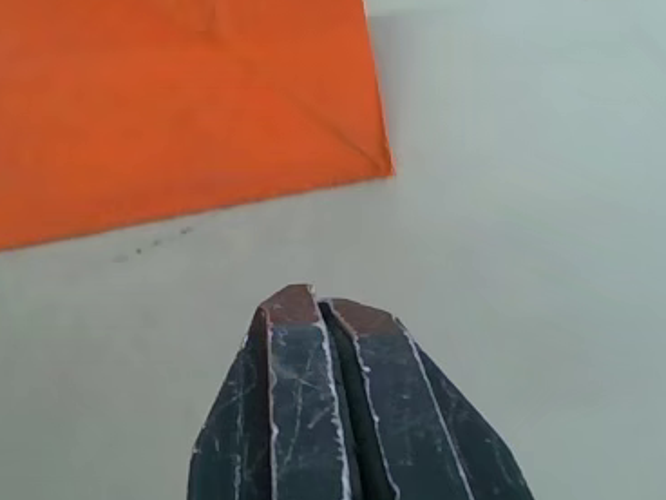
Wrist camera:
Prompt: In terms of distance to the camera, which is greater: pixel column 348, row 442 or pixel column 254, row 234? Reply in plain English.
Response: Pixel column 254, row 234 sits farther back.

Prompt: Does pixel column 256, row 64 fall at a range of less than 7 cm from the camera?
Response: No

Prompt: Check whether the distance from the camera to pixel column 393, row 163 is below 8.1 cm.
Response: No

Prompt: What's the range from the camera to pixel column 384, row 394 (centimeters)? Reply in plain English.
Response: About 7 cm.

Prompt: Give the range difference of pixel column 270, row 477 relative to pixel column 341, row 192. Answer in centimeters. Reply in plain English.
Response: I'd say -11 cm.

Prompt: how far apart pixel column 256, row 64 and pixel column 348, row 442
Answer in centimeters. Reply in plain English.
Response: Straight line: 11 cm.

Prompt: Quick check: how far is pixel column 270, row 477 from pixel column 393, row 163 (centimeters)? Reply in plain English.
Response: Somewhere around 12 cm.

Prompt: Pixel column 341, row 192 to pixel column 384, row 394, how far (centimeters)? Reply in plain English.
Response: Straight line: 10 cm.

